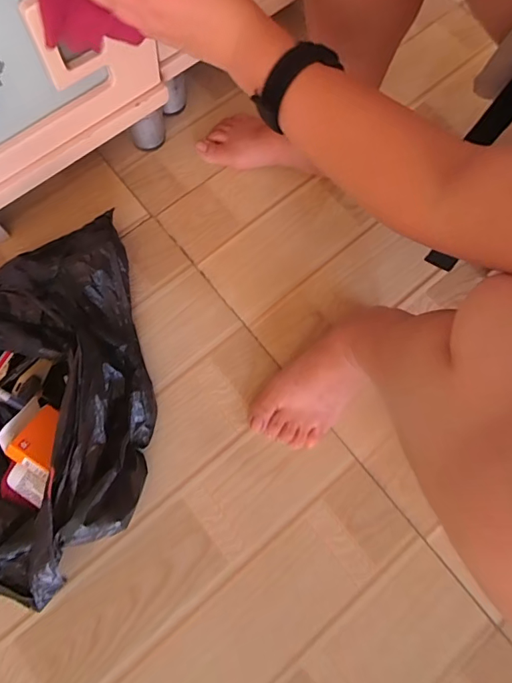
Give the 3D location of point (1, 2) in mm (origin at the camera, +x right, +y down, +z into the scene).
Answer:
(-200, -267, 318)

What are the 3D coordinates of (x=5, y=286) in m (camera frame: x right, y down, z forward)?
(-0.277, -0.062, 0.476)

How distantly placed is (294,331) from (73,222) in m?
0.321

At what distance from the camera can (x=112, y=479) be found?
1.442 ft

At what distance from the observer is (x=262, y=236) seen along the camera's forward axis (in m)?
0.600

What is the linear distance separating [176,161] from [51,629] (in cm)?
55.9

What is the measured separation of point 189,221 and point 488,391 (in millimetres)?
471

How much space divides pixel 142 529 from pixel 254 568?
12.6cm

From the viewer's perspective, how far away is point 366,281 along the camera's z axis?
60.2cm

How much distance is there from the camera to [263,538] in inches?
20.68

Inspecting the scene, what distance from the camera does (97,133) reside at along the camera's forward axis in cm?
49.4

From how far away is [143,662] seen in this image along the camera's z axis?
1.541 ft

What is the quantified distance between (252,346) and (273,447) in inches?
4.69

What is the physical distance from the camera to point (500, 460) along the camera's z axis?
17.4 centimetres

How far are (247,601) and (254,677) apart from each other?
6.5cm

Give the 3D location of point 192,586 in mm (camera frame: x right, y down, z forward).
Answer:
(-69, 251, 498)

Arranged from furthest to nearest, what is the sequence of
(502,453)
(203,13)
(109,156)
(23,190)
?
(109,156)
(23,190)
(203,13)
(502,453)

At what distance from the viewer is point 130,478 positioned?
0.468 metres

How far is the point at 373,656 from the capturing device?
50.2cm

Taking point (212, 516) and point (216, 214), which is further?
point (216, 214)

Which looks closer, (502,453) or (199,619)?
(502,453)

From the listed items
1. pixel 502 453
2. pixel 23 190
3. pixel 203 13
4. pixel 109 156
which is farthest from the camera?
pixel 109 156

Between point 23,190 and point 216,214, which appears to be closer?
point 23,190
